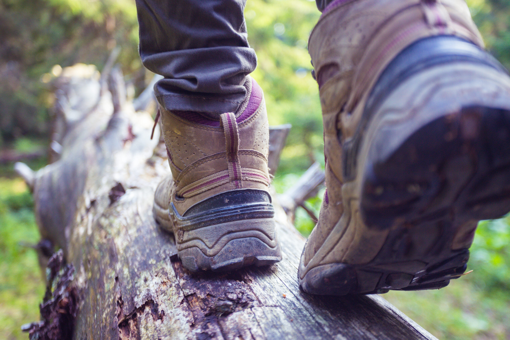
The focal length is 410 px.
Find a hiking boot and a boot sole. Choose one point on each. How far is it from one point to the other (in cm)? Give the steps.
Hiking boot: pixel (219, 187), depth ≈ 33.2 cm
Boot sole: pixel (225, 232), depth ≈ 32.0 cm
Difference in the image plane ≈ 3.5 cm
Depth difference = 33.2 - 32.0 = 1.2 cm
Total distance = √(difference in the image plane² + depth difference²) = √(3.5² + 1.2²) = 3.7 cm
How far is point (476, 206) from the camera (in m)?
0.211
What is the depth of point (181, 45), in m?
0.350
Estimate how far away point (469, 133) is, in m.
0.193
